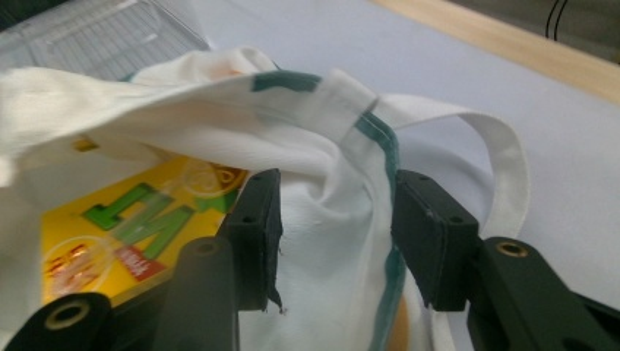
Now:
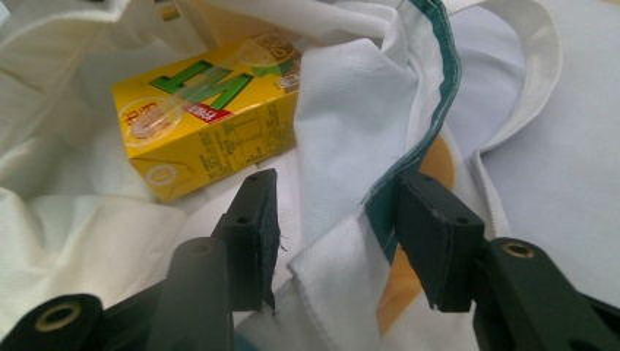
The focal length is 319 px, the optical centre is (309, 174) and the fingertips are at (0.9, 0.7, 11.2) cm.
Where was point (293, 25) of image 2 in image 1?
[228, 163]
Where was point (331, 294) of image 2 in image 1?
out of view
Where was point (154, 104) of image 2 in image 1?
[83, 247]
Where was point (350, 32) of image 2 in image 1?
[291, 172]
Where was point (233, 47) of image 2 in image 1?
[179, 163]
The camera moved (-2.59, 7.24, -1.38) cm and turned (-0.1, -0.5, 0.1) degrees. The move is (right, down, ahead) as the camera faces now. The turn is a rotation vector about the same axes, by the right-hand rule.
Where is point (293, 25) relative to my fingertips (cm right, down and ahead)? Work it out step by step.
In image 1: (228, 163)
Lens distortion: small
Corrected for the turn = (228, 163) rotated by (0.1, 0.5, -0.1) degrees = (231, 163)
Parallax in y = 163 - 25 = 138 px
Pixels from centre = 163 - 174 = -11 px
Depth = (focal length * move down - pixels from centre * move ahead) / parallax = (319 * 7.24 - (-11) * (-1.38)) / 138 = (2309.56 - 15.18) / 138 = 2294.38 / 138 = 16.6 cm
Right of the camera = (x - centre x) * depth / focal length = (293 - 309) * 16.6 / 319 = -0.8 cm
Down from the camera = (y - centre y) * depth / focal length = (25 - 174) * 16.6 / 319 = -7.8 cm
Offset = (right, down, depth) - fingertips = (-0.8, -7.8, 16.6) - (0.9, 0.7, 11.2) = (-1.7, -8.5, 5.4) cm
Is that point where the fingertips would close? no
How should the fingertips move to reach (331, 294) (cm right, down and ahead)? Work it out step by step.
In image 1: out of view, so can't triangulate
Depth ≈ 8.7 cm
Right of the camera = (x - centre x) * depth / focal length = (331 - 309) * 8.7 / 319 = 0.6 cm
Down from the camera = (y - centre y) * depth / focal length = (294 - 174) * 8.7 / 319 = 3.3 cm
Offset = (right, down, depth) - fingertips = (0.6, 3.3, 8.7) - (0.9, 0.7, 11.2) = (-0.3, 2.6, -2.5) cm
Is that point where the fingertips would close? maybe
